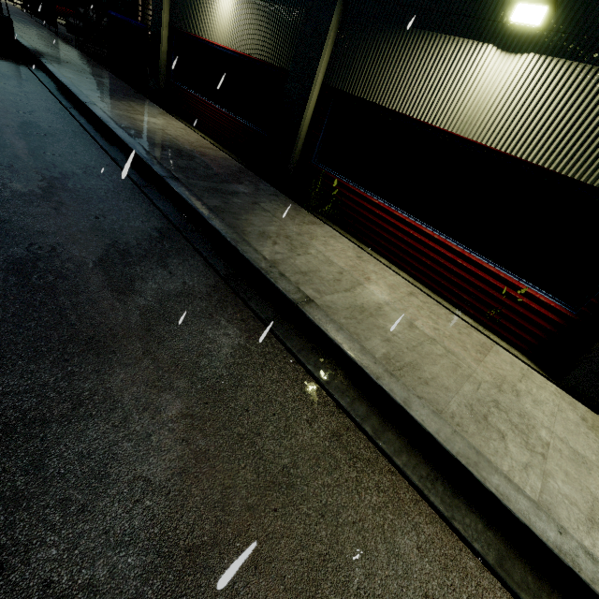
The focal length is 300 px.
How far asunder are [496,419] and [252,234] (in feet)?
14.2

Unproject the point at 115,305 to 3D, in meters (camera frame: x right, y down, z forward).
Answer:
(-2.00, 0.07, 3.26)

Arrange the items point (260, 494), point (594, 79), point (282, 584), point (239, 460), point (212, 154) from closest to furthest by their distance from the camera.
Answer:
1. point (282, 584)
2. point (260, 494)
3. point (239, 460)
4. point (594, 79)
5. point (212, 154)

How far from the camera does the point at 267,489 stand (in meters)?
2.31

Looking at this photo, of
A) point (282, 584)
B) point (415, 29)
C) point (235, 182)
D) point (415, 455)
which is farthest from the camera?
point (235, 182)

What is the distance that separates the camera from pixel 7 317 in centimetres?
273

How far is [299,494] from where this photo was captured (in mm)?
2354

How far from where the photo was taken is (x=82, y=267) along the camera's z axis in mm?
3559

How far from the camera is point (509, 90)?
4605 mm

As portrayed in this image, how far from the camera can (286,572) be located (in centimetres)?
196

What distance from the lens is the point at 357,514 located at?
238cm

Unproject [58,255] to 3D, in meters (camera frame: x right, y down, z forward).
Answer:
(-2.88, -0.52, 3.57)

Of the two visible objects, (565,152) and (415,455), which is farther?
(565,152)

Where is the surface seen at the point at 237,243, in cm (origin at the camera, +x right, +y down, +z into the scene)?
(-97, -87, 466)

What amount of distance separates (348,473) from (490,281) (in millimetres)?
4380

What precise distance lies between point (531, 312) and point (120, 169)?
8133 mm

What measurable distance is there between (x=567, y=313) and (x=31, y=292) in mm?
7075

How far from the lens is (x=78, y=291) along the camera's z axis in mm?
3242

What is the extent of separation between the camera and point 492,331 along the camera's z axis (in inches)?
214

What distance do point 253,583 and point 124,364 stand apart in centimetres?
197

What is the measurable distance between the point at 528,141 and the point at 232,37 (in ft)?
27.6

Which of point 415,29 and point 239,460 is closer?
point 239,460

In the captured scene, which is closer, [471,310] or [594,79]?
[594,79]
